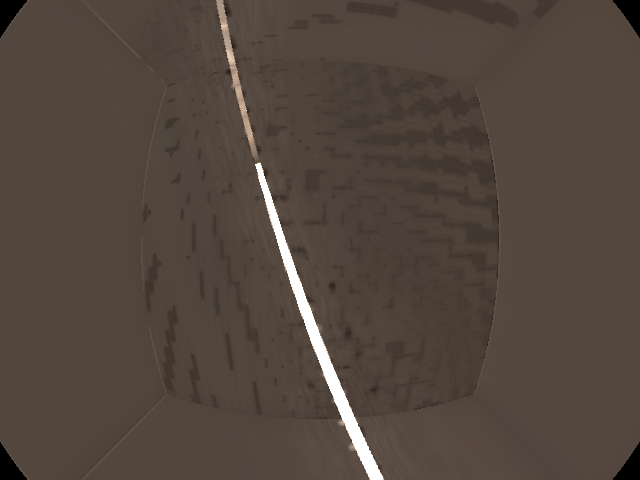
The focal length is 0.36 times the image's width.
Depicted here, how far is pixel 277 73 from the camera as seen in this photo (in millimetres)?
131

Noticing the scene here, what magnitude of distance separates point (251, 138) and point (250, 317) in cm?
248.7

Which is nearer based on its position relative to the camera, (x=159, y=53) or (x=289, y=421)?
(x=159, y=53)

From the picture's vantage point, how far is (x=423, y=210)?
0.045 metres

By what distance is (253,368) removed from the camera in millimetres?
84

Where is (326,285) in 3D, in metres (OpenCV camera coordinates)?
(0.007, 0.048, 0.238)

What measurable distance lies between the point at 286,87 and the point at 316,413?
11.59 inches

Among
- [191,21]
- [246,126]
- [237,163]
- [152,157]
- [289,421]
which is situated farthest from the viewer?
[246,126]

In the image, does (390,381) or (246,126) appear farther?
(246,126)

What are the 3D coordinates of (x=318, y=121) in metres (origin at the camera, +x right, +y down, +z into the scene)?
(-0.001, -0.051, 0.090)

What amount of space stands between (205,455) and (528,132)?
0.073 metres

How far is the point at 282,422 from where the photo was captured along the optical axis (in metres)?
0.083

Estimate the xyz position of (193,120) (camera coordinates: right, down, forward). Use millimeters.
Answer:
(-74, -70, 106)

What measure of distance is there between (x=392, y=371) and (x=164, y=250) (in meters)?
0.112

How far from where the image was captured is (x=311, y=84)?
80mm

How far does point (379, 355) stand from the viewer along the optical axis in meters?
0.115

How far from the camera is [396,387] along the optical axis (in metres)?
0.100

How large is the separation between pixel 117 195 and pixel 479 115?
64 mm

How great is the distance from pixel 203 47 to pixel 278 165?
0.685 ft

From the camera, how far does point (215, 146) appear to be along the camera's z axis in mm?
163

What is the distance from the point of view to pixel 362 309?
12.2cm

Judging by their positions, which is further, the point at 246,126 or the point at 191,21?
the point at 246,126

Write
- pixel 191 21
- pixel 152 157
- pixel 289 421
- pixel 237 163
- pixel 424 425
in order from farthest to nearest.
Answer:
pixel 237 163 → pixel 191 21 → pixel 289 421 → pixel 424 425 → pixel 152 157
